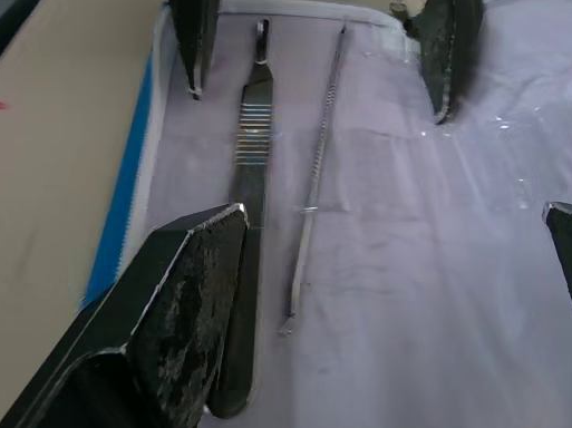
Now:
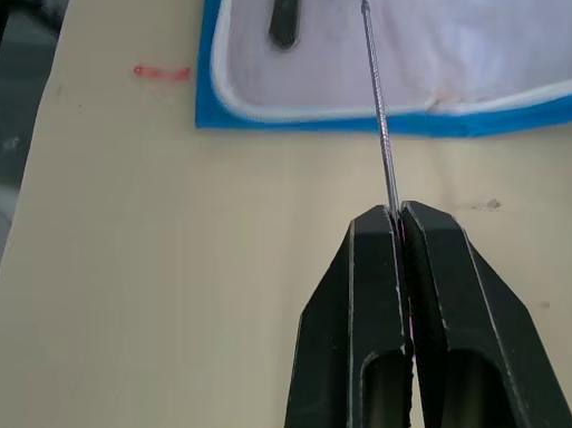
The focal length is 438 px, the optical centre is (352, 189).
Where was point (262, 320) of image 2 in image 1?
out of view
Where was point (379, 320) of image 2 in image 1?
on the gripper
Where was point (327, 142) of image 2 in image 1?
out of view
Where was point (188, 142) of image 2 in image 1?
out of view
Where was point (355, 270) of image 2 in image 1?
on the gripper
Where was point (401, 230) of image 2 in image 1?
on the gripper
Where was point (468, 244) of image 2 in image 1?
on the gripper
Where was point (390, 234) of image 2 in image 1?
on the gripper
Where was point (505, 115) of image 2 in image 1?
out of view
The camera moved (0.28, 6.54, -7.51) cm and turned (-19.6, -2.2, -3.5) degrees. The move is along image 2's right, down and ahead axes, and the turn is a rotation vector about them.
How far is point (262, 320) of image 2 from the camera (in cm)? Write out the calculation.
Same point in image 1: out of view, so can't triangulate
Depth by eye ≈ 14.1 cm
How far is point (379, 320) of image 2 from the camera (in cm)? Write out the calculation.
Same point in image 1: it moves with the camera, so can't triangulate
Depth by eye ≈ 6.0 cm
